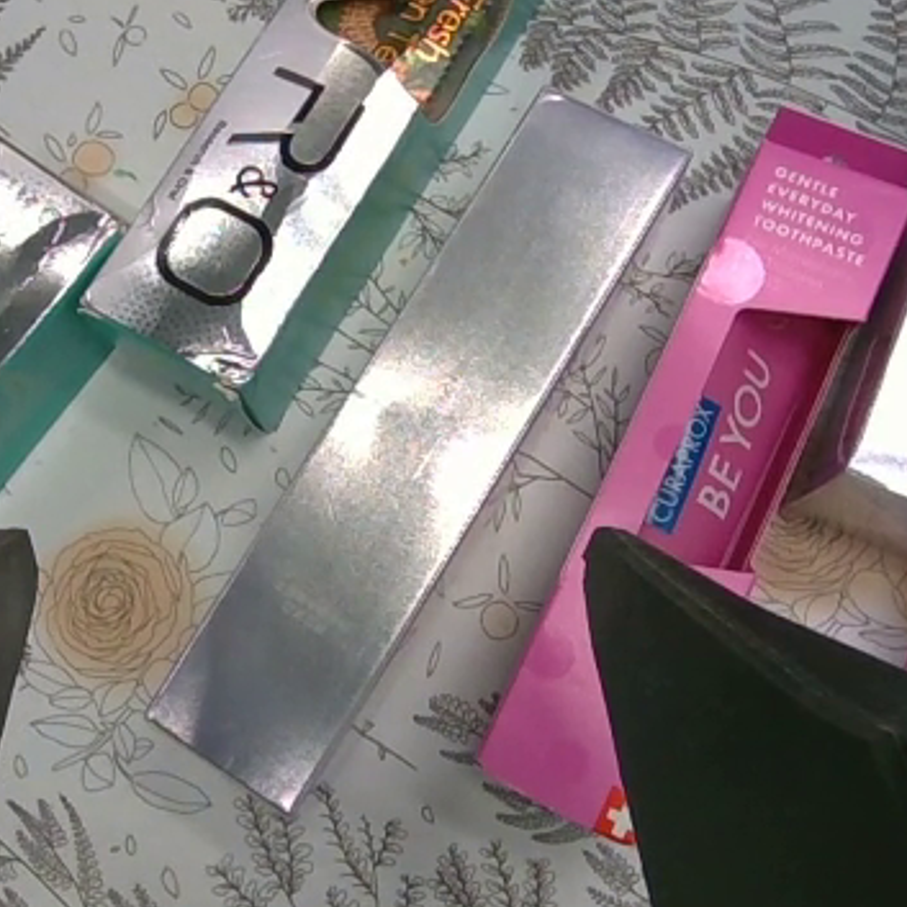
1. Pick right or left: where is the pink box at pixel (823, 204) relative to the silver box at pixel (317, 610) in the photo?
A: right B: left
A: right
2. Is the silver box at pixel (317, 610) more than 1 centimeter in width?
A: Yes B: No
A: Yes
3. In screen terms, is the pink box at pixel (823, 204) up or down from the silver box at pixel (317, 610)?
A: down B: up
B: up
